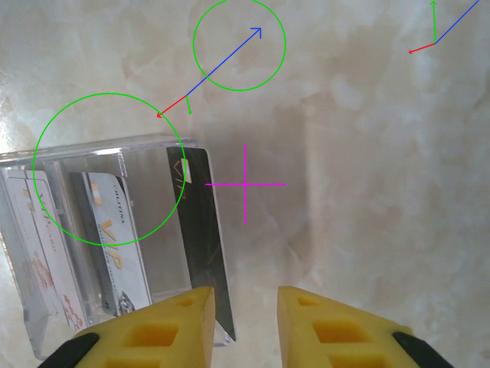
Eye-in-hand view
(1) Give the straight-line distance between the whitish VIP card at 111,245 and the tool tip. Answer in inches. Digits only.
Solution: 3.5
